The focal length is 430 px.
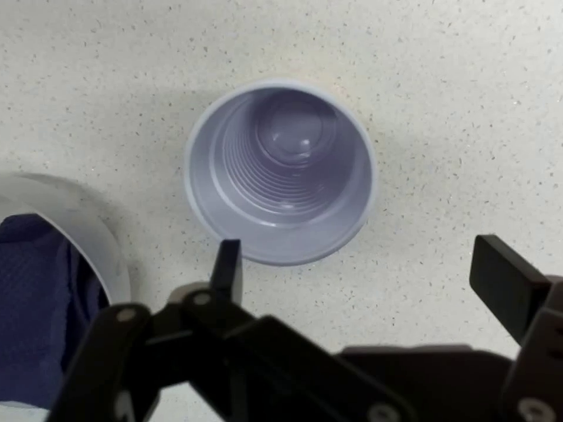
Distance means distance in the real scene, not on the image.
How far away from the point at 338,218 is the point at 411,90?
0.13m

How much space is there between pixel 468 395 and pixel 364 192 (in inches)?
6.00

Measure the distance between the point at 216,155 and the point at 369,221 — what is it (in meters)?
0.16

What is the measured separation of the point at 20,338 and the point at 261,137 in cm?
22.7

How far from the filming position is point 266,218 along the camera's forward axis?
24.9 cm

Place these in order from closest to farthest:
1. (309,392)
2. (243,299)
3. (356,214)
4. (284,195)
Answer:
(309,392)
(356,214)
(284,195)
(243,299)

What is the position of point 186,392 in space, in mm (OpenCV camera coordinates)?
(-96, 185, 435)

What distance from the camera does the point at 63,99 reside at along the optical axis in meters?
0.35

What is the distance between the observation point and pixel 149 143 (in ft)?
1.15

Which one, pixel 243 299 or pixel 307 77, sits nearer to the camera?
pixel 307 77

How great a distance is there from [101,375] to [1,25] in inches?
13.77

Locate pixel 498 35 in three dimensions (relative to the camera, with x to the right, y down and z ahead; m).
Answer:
(0.147, -0.119, 0.294)

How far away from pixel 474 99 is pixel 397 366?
271mm

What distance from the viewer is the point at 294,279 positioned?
381 mm

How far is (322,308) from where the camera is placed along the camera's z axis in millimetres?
388

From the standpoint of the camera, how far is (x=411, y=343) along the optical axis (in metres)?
0.39

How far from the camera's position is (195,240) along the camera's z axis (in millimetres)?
378

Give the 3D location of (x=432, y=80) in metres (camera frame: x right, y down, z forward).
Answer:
(0.108, -0.094, 0.310)

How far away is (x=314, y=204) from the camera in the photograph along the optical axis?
26.9cm

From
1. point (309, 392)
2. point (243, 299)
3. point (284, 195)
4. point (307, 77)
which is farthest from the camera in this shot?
point (243, 299)

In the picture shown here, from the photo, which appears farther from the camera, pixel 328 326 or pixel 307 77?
pixel 328 326

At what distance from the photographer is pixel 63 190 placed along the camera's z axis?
360mm
